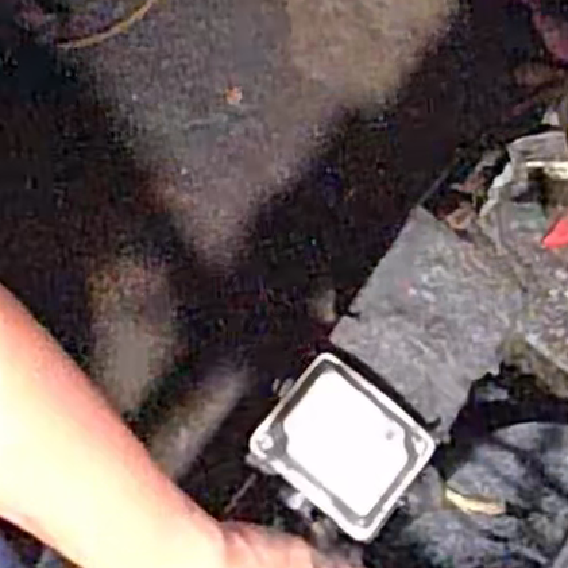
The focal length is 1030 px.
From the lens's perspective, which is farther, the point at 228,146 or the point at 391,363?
the point at 228,146

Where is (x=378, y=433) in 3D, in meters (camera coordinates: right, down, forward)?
(0.054, 0.085, 0.593)

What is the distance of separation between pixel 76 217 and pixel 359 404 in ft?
2.959

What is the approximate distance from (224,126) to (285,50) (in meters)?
0.144

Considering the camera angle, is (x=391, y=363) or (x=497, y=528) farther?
(x=497, y=528)

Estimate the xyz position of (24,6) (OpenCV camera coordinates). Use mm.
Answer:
(-353, -379, 1406)

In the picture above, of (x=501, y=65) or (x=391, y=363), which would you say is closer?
(x=391, y=363)

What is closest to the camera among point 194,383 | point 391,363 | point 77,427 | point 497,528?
point 77,427

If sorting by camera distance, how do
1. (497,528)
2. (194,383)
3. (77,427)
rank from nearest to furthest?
(77,427) → (497,528) → (194,383)

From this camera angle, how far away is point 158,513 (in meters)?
0.467

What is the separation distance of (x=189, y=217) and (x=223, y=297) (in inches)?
4.81

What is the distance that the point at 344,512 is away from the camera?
58.5 centimetres

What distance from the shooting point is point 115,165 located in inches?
56.59

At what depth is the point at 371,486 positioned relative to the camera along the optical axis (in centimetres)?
58.6

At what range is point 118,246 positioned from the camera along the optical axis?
4.671 ft

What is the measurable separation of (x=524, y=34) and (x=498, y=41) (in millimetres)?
38

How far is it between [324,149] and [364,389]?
892mm

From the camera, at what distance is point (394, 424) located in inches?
23.38

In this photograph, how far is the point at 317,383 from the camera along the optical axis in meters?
0.605

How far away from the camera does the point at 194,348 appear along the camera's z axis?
1.394 m

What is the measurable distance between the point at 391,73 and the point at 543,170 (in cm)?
84.3

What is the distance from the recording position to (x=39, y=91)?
1414mm

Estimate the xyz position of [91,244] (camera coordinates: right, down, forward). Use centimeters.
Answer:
(-26.2, -5.4, 142.3)
